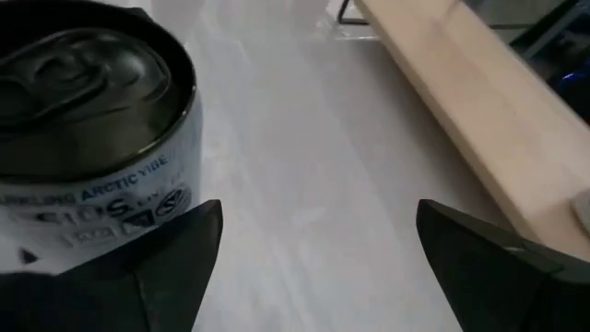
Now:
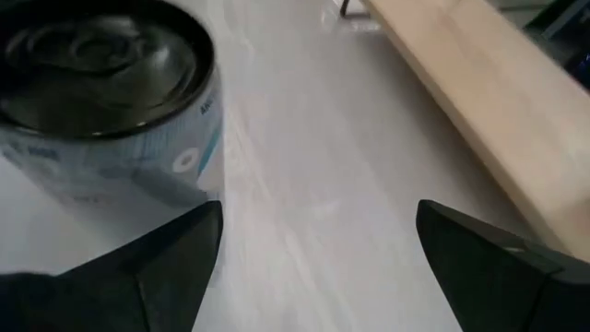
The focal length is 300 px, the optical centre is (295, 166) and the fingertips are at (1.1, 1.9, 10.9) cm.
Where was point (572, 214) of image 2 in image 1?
[555, 215]
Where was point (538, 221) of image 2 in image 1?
[523, 222]
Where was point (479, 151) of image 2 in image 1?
[472, 158]
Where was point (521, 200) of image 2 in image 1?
[507, 203]
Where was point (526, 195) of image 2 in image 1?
[513, 198]
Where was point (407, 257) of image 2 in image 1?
[400, 259]
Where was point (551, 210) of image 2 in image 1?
[535, 212]
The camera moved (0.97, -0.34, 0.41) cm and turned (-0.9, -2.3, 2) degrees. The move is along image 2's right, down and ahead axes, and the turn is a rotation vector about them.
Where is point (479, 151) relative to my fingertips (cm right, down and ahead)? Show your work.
Match in image 1: (472, 158)
Lens distortion: small
With the camera's turn undone = (472, 158) rotated by (0.9, 2.3, -2) degrees = (488, 146)
Parallax in x = 488 - 479 = 9 px, too small to triangulate
Depth: about 25.6 cm
Right of the camera: about 15.9 cm
Down from the camera: about -1.3 cm
Offset = (right, down, depth) - fingertips = (15.9, -1.3, 25.6) - (1.1, 1.9, 10.9) = (14.8, -3.2, 14.7) cm
Between the fingers? no
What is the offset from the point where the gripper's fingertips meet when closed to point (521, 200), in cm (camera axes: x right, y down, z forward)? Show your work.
Match in image 1: (507, 203)
Lens distortion: small
With the camera's turn undone = (507, 203) rotated by (0.9, 2.3, -2) degrees = (526, 191)
Parallax in y = 191 - 200 = -9 px, too small to triangulate
Depth: about 23.3 cm
Right of the camera: about 17.8 cm
Down from the camera: about 2.7 cm
Offset = (right, down, depth) - fingertips = (17.8, 2.7, 23.3) - (1.1, 1.9, 10.9) = (16.7, 0.8, 12.4) cm
Between the fingers? no
